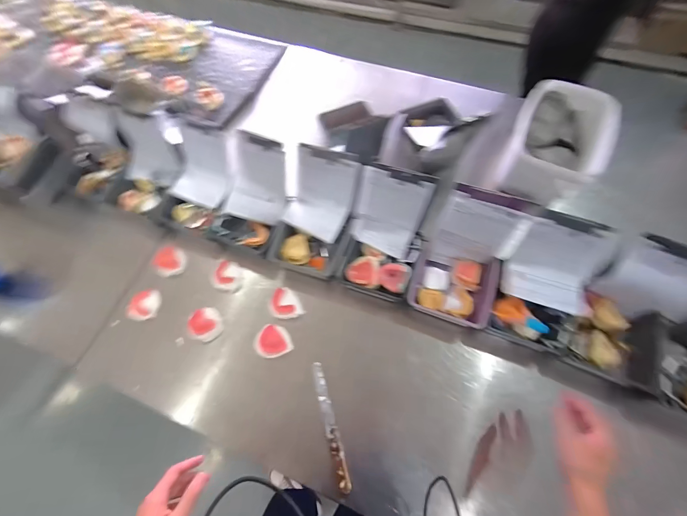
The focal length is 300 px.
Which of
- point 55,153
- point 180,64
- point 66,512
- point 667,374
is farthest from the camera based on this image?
point 66,512

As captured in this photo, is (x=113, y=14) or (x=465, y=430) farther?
(x=113, y=14)

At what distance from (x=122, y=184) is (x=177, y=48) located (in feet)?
2.033

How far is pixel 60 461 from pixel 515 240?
7.299 feet

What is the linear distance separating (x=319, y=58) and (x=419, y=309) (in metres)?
0.987

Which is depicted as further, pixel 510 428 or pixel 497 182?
pixel 497 182

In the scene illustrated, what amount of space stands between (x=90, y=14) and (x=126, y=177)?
882 mm

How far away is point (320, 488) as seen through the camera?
2.056 feet

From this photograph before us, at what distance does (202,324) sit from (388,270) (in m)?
0.452

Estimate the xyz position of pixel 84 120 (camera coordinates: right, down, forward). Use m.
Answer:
(-0.667, -0.354, 0.771)

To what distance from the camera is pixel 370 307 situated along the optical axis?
723mm

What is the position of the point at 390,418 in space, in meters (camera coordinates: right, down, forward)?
(0.105, 0.360, 0.673)

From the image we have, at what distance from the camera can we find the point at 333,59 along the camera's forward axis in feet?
3.633

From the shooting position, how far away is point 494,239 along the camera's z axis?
0.732 meters

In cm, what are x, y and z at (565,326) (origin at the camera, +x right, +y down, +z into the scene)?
(46.6, 14.4, 62.7)

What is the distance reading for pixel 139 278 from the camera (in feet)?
2.549

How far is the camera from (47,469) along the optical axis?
4.775 ft

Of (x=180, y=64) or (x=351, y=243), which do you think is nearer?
(x=351, y=243)

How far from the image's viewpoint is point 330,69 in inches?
43.27

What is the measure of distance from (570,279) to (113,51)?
1.619 m

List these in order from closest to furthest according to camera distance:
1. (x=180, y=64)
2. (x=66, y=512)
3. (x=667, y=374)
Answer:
(x=667, y=374), (x=180, y=64), (x=66, y=512)

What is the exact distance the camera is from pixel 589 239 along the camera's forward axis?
58.2 cm

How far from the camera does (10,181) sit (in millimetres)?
762
